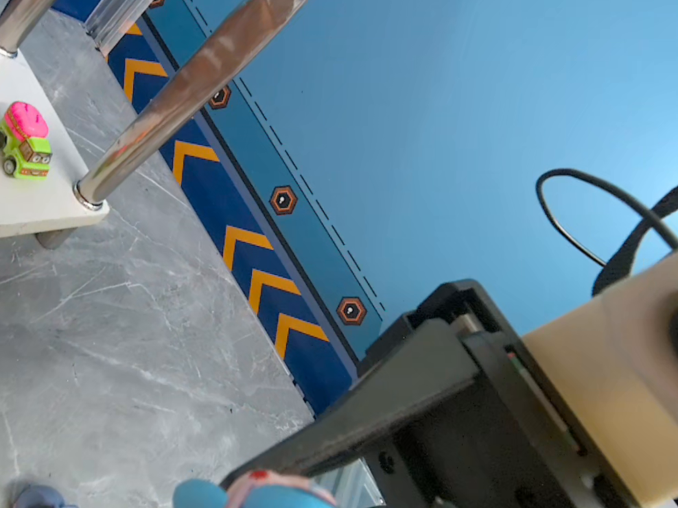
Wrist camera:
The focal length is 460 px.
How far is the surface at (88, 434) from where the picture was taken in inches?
13.2 inches

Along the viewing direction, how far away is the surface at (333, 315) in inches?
29.7 inches

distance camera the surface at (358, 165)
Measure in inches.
28.2 inches

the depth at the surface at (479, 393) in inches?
6.0 inches

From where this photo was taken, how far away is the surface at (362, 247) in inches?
28.8 inches

